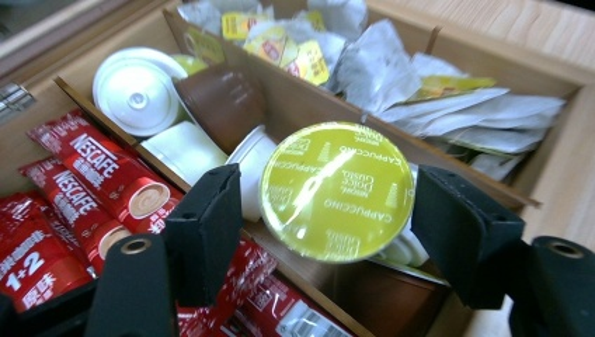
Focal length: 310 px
(1) Reading the image from right to left, which do you come to first, the paper tea sachets located at (451, 106) or the capsule located at (337, 191)?
Solution: the paper tea sachets
(2) Slicing the image top to bottom at a point between the capsule located at (337, 191) and the paper tea sachets located at (451, 106), would the capsule located at (337, 191) be in the right or left half?
Solution: left
(3) If you index the photo as a matrix with rows counted from the top, does the paper tea sachets located at (451, 106) sit in an earlier row than the capsule located at (337, 191)?
Solution: yes
